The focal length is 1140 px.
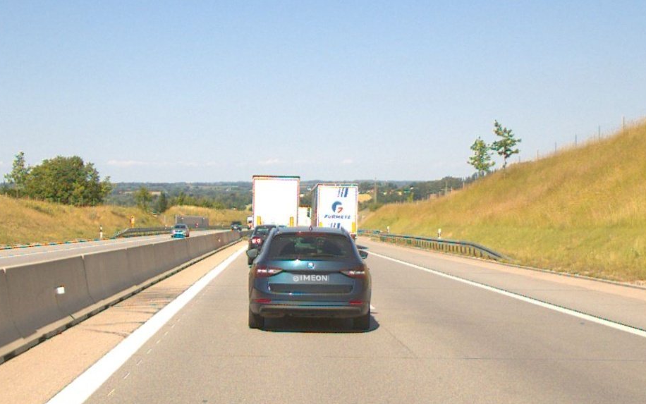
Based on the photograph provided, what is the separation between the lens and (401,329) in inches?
652

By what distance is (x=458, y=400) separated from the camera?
991 centimetres

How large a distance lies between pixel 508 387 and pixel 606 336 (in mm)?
5646

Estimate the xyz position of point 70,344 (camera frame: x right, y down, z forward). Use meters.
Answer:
(-3.19, 1.72, 14.33)

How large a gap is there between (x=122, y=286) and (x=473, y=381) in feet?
46.0

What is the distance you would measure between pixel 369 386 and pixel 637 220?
111 ft

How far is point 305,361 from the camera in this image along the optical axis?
12.6 meters

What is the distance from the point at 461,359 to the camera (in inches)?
514

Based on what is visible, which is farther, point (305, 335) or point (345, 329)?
point (345, 329)

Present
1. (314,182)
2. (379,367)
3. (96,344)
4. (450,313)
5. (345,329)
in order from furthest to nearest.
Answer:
1. (314,182)
2. (450,313)
3. (345,329)
4. (96,344)
5. (379,367)

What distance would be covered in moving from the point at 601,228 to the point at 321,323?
32891mm

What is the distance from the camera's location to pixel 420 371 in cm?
1190

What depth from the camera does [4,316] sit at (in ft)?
45.0

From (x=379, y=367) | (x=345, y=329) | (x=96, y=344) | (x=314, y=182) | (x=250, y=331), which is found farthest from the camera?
(x=314, y=182)

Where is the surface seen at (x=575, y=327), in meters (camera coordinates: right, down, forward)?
(3.85, 1.82, 17.37)

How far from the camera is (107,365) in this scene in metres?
12.0

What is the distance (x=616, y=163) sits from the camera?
203ft

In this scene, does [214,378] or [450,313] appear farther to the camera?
[450,313]

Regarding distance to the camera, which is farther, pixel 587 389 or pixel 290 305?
pixel 290 305

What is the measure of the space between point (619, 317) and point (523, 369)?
8.01 meters

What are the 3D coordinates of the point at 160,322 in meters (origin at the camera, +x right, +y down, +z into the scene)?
(-2.47, 1.74, 17.23)

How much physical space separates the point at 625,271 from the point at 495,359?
21.7 metres

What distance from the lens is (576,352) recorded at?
13884mm
